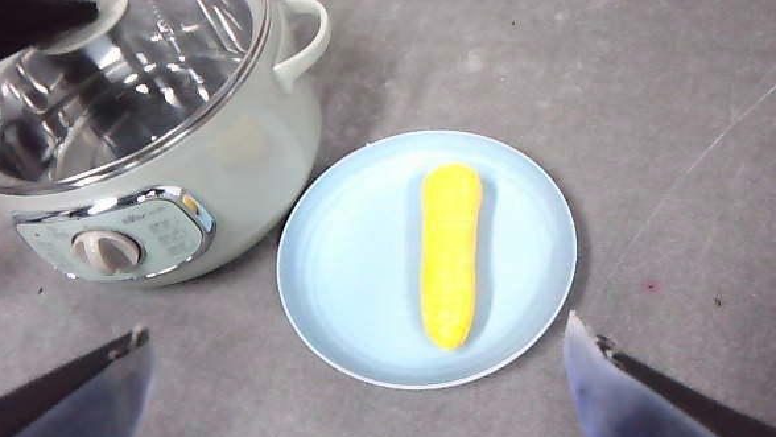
For the plate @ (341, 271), what's the left/right correction for the gripper?
=> Left by 1.6 centimeters.
Left or right of the claw is the lid?
=> Left.
Left or right: where is the steamer relative to the jaws?
=> Left.
Tell me the distance from the camera to the lid.
=> Approx. 48.4 centimeters.
How should the TCP move vertically in its camera image, up or down, to point straight at the lid?
=> Up.
How far am I from the corn, measured at the fingertips?
=> Approx. 24.8 centimeters.
How far to go forward till I'm level with the steamer?
=> Approx. 25.1 centimeters.
